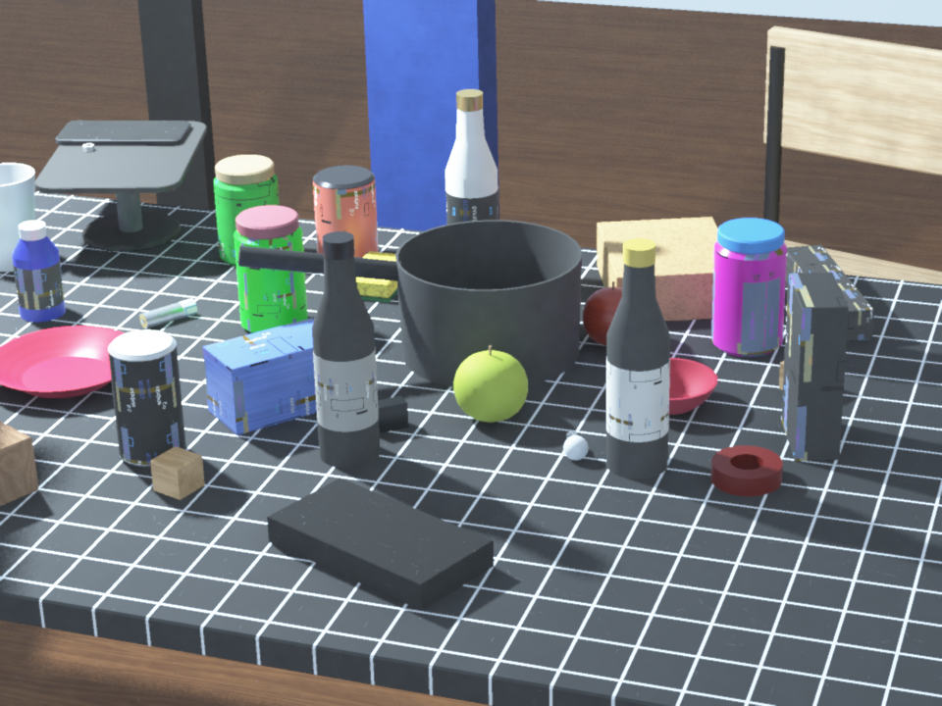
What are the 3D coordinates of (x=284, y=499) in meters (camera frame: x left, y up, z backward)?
(0.178, -0.140, -1.946)

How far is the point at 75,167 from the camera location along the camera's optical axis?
8.180 ft

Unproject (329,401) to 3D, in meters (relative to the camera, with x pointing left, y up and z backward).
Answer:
(0.137, -0.047, -1.974)

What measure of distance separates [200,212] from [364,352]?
755 millimetres

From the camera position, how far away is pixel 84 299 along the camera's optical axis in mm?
2396

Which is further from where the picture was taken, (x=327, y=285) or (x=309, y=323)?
(x=309, y=323)

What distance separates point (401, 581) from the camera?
1764mm

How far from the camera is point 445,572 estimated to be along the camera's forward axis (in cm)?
177.1

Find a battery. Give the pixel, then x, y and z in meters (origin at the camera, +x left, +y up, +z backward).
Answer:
(168,313), at (0.343, 0.045, -2.319)

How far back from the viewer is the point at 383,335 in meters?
2.28

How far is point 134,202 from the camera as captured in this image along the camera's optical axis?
8.377 ft

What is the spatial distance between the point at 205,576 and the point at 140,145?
886mm

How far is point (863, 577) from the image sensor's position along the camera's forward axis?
1.79 meters

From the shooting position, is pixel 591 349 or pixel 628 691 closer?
pixel 628 691

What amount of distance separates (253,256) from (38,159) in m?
3.57

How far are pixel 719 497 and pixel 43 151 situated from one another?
13.144ft

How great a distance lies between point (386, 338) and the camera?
2.27 m

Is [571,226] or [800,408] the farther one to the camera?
[571,226]
